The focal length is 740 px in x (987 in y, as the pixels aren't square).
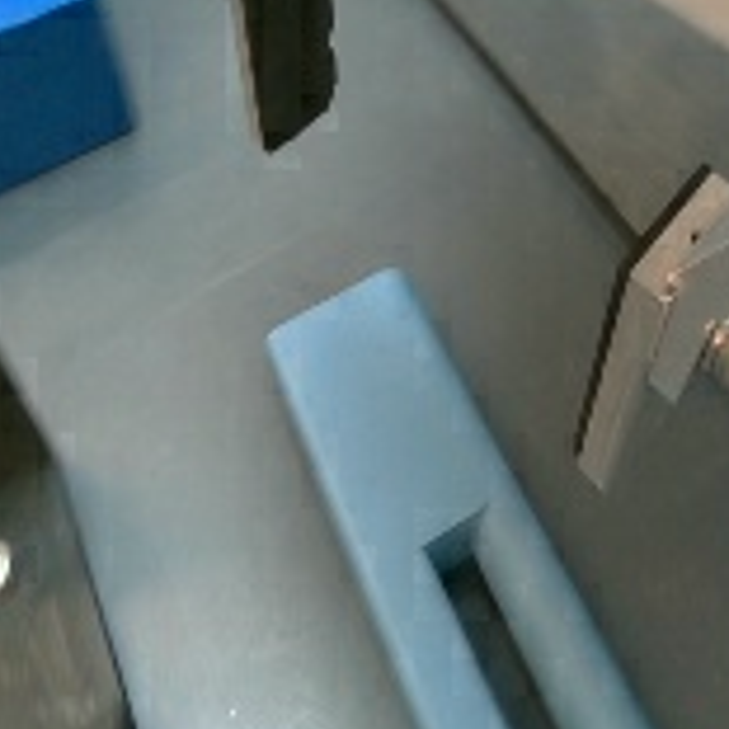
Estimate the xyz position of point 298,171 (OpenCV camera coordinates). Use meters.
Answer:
(-0.027, -0.060, 0.306)

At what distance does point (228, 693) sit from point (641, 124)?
206 mm

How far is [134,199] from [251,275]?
0.204 ft

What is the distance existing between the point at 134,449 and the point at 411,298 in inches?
3.93

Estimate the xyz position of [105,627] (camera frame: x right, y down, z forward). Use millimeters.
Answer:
(-76, 58, 216)

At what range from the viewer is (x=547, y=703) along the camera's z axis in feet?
0.61

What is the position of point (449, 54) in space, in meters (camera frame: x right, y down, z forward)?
(0.039, -0.106, 0.337)

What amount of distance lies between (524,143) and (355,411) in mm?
134

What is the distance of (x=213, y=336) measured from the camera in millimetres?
268

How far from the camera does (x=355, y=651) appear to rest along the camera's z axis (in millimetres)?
209

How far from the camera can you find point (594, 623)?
193mm

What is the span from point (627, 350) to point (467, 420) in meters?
0.11

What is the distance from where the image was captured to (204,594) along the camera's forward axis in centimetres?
22.1

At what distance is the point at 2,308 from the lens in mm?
282

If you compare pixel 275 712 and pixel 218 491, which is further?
pixel 218 491

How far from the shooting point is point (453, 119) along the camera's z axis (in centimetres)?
31.6

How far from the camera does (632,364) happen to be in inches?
4.53

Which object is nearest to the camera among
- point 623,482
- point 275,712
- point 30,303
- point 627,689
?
point 627,689

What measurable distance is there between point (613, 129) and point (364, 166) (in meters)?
0.10

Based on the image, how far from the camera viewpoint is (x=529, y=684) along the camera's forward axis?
20.1 centimetres

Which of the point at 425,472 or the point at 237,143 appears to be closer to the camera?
the point at 425,472

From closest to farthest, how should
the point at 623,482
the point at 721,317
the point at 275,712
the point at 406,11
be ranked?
the point at 721,317
the point at 275,712
the point at 623,482
the point at 406,11

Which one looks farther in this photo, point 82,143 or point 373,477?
point 82,143
